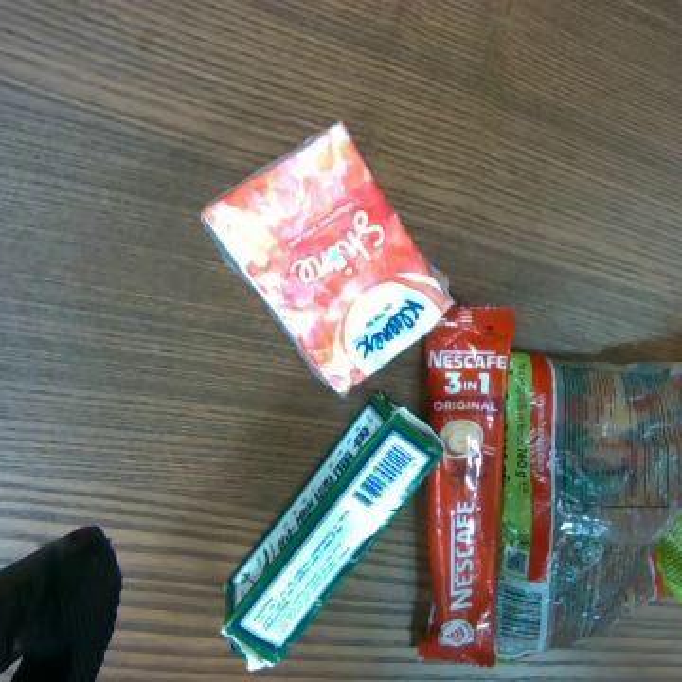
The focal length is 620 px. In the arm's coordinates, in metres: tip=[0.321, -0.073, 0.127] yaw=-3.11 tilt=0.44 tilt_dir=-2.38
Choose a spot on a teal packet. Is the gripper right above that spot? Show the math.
Teal packet: at (383, 455)
Spot straight below the gripper: (298, 371)
Offset right in the picture ≈ 0.023 m
Offset up in the picture ≈ -0.024 m
Picture right, in the arm's axes = (cos(yaw), sin(yaw)) = (cos(-3.11), sin(-3.11)) = (-1.000, -0.032)
Picture up, in the arm's axes = (-sin(yaw), cos(yaw)) = (0.032, -1.000)
Move = offset right × picture right + offset up × picture up = 0.023 × (-1.000, -0.032) + (-0.024) × (0.032, -1.000) = (-0.024, 0.023) m
Goal = tip + move = (0.321, -0.073) + (-0.024, 0.023) = (0.297, -0.050) m
Length of the move = √((-0.024)² + 0.023²) = 0.033 m
Lined up (within 0.02 m)? 0.033 ≥ 0.02, so no
